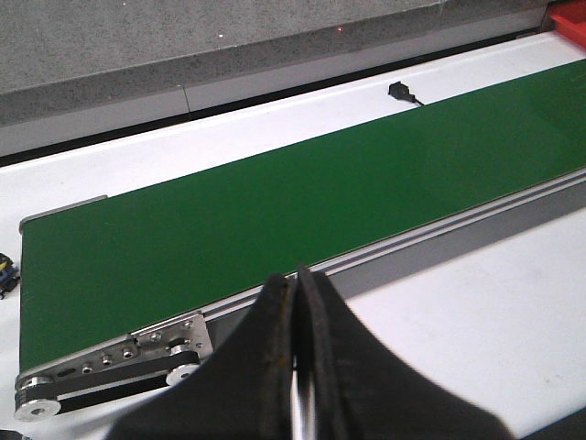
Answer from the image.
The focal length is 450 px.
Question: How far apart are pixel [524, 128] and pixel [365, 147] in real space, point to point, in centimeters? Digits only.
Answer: 16

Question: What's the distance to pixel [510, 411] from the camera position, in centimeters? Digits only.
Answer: 35

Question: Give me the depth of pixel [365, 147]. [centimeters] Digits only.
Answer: 46

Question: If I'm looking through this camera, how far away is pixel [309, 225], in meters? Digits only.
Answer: 0.39

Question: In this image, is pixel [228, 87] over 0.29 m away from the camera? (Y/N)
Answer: Y

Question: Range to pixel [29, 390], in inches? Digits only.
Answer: 12

